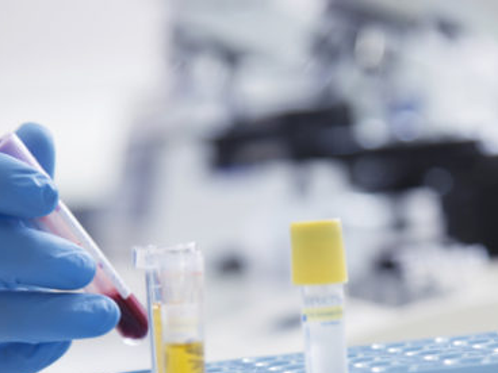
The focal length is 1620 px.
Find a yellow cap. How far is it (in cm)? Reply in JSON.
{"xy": [317, 253], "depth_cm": 53.6}
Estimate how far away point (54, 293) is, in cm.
63.2
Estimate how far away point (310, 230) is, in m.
0.535
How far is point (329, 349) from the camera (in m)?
0.532
